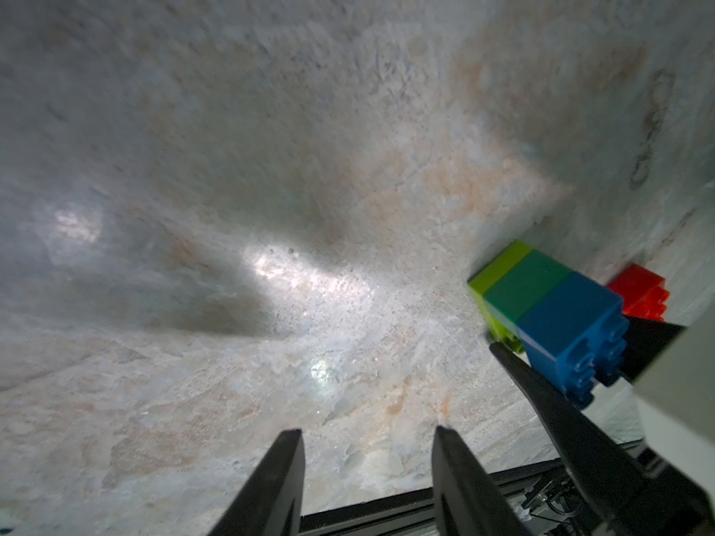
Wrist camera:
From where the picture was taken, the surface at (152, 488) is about 0.131 meters away.
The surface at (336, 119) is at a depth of 0.087 meters.
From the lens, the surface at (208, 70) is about 0.072 meters away.
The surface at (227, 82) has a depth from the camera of 0.074 meters.
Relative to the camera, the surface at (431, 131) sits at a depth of 0.099 meters.
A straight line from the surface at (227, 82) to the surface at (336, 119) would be 0.028 meters long.
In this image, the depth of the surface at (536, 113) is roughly 0.110 meters.
